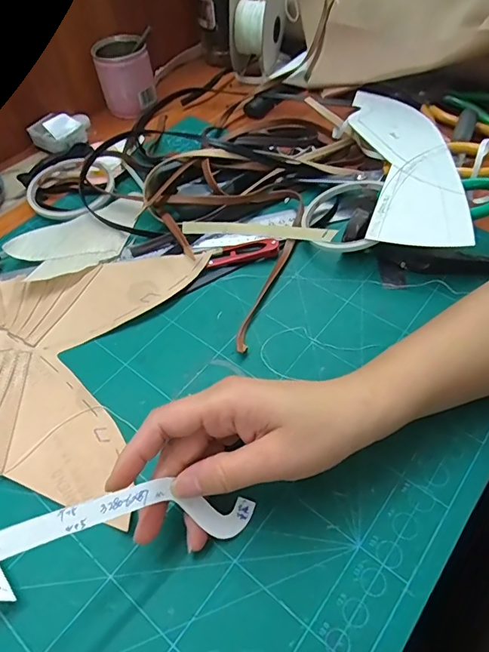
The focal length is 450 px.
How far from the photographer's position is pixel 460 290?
0.356 metres

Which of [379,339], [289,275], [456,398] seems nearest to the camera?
[456,398]

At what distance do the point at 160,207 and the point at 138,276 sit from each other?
0.077 meters

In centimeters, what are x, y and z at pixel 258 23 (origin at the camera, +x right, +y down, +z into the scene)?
(1.7, -36.2, 53.9)

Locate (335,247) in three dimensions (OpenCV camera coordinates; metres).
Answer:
(0.076, -0.065, 0.375)

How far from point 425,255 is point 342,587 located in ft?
0.802

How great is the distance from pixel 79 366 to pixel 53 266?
111mm

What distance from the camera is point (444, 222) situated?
38.0 centimetres

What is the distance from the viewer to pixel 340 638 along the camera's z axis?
0.759 ft

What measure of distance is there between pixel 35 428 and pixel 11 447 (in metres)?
0.018

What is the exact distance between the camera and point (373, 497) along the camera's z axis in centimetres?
27.2

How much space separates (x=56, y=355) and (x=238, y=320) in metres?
0.143

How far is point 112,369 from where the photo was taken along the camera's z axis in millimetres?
337

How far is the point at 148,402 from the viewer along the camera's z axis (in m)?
0.319

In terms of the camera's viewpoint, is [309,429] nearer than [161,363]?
Yes

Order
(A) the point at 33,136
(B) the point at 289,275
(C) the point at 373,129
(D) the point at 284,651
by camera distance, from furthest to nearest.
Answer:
(A) the point at 33,136 → (C) the point at 373,129 → (B) the point at 289,275 → (D) the point at 284,651

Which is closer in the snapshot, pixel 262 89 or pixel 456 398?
pixel 456 398

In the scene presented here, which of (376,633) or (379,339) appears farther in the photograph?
(379,339)

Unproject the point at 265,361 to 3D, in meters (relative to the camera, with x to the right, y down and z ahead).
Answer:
(0.015, 0.026, 0.333)

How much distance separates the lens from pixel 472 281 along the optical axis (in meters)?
0.362

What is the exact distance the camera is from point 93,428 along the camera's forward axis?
1.010 feet

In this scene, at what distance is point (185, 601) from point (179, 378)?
141 millimetres

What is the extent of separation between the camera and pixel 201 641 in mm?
234
